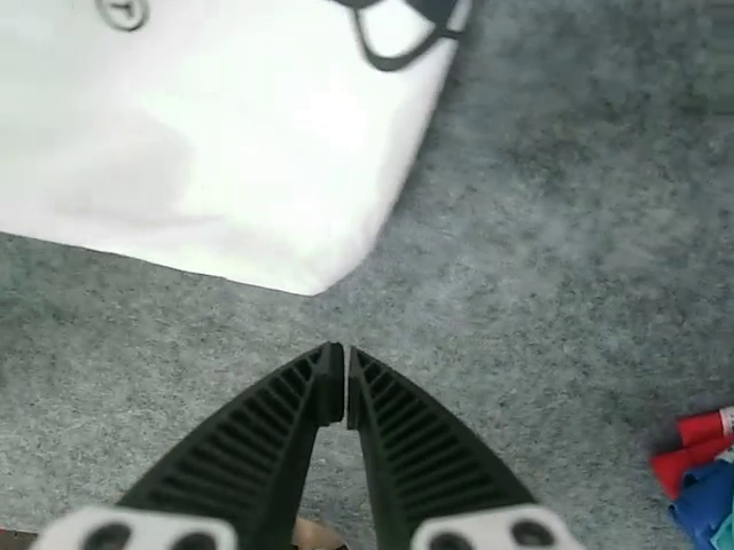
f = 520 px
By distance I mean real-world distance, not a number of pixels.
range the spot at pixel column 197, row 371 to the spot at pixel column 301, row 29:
6 inches
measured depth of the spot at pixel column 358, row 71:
6 inches
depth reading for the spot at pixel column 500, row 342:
8 inches
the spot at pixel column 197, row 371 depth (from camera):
9 inches
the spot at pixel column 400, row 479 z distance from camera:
3 inches
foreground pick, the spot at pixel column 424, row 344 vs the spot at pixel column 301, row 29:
The spot at pixel column 301, row 29
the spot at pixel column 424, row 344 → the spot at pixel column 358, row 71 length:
4 inches
